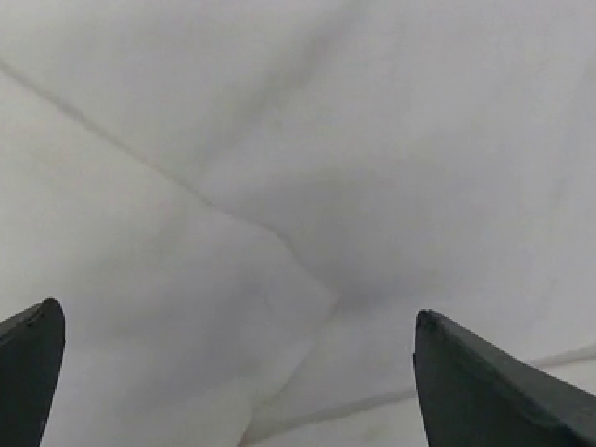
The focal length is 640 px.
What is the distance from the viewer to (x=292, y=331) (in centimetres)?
23.3

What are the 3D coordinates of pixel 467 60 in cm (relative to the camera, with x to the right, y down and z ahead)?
(6.8, -6.5, 26.1)

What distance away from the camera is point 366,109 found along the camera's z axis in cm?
24.6

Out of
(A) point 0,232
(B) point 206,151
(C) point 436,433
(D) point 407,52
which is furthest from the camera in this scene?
(D) point 407,52

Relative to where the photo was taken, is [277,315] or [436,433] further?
[277,315]

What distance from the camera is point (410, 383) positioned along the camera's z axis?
0.249 m

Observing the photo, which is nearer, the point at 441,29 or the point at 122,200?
the point at 122,200

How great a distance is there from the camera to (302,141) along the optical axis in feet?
0.778

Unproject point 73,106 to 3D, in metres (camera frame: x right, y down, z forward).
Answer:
(-0.076, -0.040, 0.211)

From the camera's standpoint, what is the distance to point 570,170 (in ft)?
0.911

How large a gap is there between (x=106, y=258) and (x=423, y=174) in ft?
0.413

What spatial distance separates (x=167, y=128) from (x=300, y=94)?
51 millimetres

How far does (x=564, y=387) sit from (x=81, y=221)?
0.162 m

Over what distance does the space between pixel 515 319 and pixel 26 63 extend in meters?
0.211

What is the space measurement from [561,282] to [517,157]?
0.187ft

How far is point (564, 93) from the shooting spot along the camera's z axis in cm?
27.8

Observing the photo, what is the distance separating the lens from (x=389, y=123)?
24.9 centimetres

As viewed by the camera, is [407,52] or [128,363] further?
[407,52]

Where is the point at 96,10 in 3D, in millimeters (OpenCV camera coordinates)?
(-68, -72, 213)

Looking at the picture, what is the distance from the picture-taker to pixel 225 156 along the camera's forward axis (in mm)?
228

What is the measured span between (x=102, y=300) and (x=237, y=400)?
0.060 m

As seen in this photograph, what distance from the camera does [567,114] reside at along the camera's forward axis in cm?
27.8

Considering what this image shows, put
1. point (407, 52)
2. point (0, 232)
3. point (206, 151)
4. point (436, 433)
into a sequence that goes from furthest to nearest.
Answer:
point (407, 52), point (206, 151), point (0, 232), point (436, 433)
